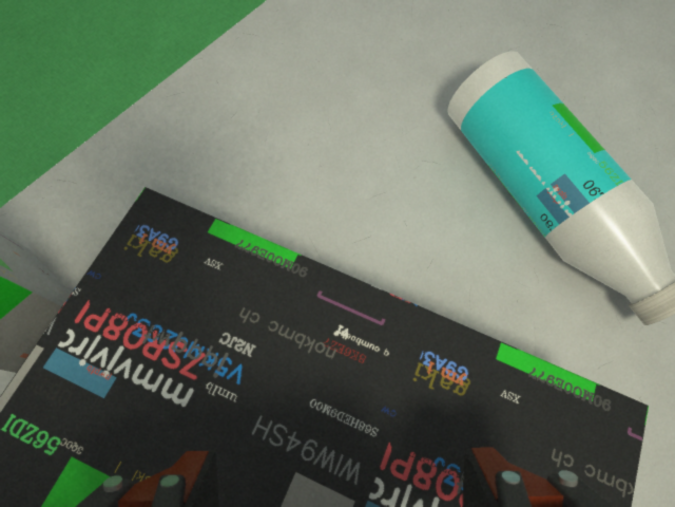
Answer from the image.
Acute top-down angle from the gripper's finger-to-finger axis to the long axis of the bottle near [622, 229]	61°
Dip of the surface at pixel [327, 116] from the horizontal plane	0°
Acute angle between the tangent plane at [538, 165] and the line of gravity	41°
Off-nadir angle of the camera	21°
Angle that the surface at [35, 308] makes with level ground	90°
